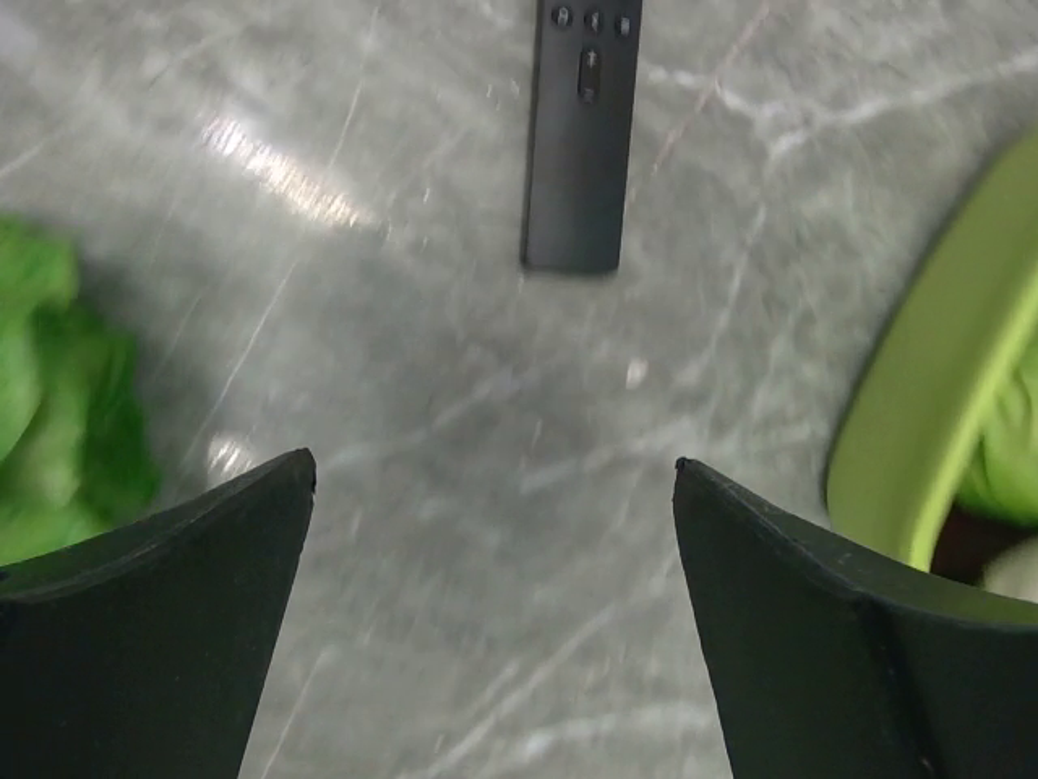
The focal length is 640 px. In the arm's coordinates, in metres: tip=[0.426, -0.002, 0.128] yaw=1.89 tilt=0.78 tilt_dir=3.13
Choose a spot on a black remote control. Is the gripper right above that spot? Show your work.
Black remote control: at (586, 73)
Spot straight below the gripper: (420, 397)
Error right in the image: about 0.059 m
Error up in the image: about 0.123 m
Image right, in the arm's axes = (cos(yaw), sin(yaw)) = (cos(1.89), sin(1.89)) = (-0.314, 0.949)
Image up, in the arm's axes = (-sin(yaw), cos(yaw)) = (-0.949, -0.314)
Move = error right * image right + error up * image up = 0.059 * (-0.314, 0.949) + 0.123 * (-0.949, -0.314) = (-0.135, 0.017) m
Target = tip + move = (0.426, -0.002) + (-0.135, 0.017) = (0.291, 0.015) m
Distance to move = sqrt((-0.135)^2 + 0.017^2) = 0.136 m
Lined up (within 0.02 m)? 0.136 >= 0.02, so no
